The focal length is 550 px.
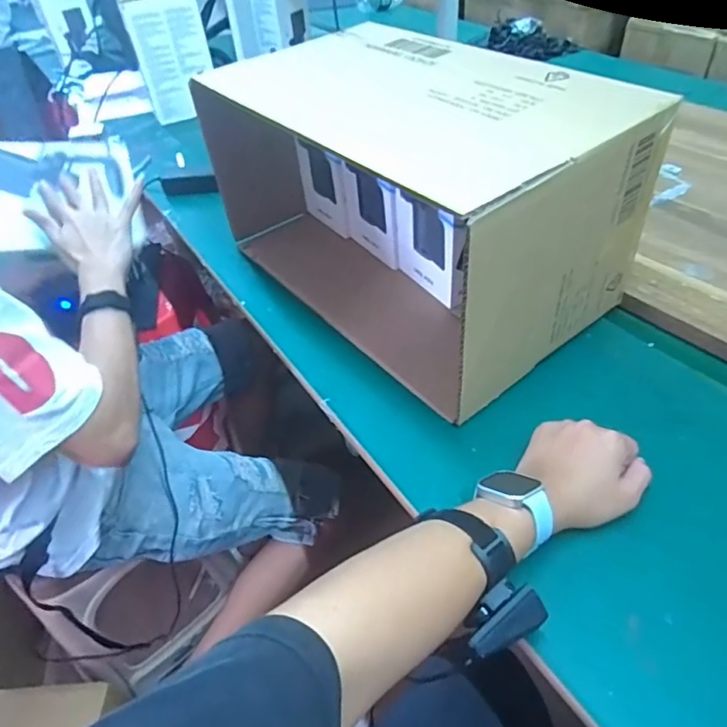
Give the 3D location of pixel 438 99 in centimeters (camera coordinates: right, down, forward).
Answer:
(7.6, -27.0, 55.9)

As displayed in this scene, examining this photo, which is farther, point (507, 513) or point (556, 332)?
point (556, 332)

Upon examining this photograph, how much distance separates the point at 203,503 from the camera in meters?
0.79

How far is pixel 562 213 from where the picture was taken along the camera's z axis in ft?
1.56

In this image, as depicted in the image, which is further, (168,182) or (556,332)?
(168,182)

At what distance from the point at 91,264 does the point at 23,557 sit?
0.37 metres

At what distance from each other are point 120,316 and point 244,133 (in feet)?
0.97

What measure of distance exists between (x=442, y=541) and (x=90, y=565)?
1.906 ft

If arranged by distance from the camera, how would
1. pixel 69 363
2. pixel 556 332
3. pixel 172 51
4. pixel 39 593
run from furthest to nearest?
pixel 172 51, pixel 39 593, pixel 556 332, pixel 69 363

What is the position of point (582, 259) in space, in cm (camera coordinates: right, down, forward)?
(22.0, -10.4, 54.8)

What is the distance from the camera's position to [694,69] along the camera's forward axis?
124.9 cm

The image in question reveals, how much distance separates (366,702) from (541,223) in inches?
14.91

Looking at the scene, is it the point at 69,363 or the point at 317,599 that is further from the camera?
the point at 69,363

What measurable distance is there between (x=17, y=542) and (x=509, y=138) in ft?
2.34

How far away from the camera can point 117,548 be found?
29.30 inches

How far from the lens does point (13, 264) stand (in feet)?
2.73

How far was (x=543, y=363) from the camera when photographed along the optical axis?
0.62m

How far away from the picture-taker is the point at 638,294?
0.67 metres

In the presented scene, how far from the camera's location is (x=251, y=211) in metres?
0.81

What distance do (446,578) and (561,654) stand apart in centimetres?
14.0

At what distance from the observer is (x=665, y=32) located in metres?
1.27

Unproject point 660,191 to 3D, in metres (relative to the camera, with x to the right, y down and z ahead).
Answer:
(0.447, -0.258, 0.821)

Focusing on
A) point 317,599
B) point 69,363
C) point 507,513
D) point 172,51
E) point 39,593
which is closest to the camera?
point 317,599
